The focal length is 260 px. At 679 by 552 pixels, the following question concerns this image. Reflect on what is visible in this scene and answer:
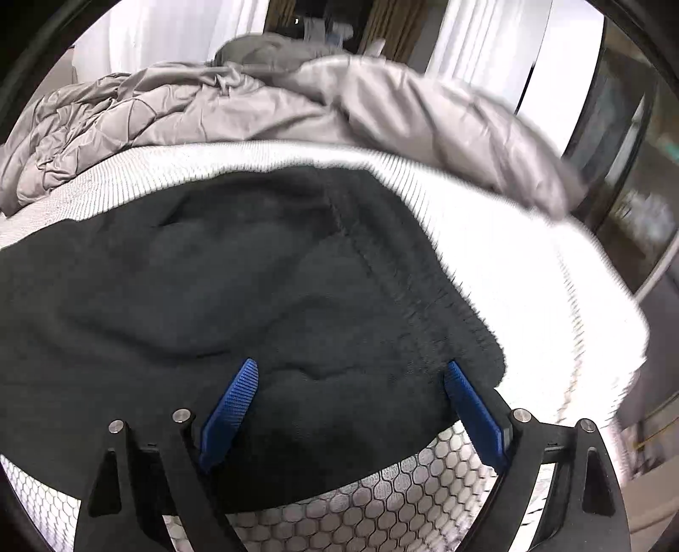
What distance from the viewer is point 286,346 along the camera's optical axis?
10.7 cm

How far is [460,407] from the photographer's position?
0.269 ft

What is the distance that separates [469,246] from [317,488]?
1.035 feet

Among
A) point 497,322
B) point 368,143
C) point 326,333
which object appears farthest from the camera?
point 368,143

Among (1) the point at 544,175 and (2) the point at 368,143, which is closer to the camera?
(1) the point at 544,175

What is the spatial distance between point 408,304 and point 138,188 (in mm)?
432

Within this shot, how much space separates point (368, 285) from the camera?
0.428ft

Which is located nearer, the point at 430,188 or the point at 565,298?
the point at 565,298

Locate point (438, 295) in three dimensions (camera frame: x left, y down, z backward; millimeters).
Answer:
(-45, 2, -129)

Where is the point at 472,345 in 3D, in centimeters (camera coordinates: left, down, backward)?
(-5.9, 2.6, -11.5)

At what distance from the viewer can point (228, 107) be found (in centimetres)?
43.0

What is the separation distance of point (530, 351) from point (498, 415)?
0.193 meters

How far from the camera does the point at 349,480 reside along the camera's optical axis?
79 mm

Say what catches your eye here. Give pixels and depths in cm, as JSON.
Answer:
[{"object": "grey duvet", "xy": [255, 106], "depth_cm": 43.7}]

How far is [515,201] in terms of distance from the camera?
42.9cm

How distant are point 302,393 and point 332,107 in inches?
22.28

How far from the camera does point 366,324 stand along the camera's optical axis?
0.387ft

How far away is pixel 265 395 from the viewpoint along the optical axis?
0.302 feet
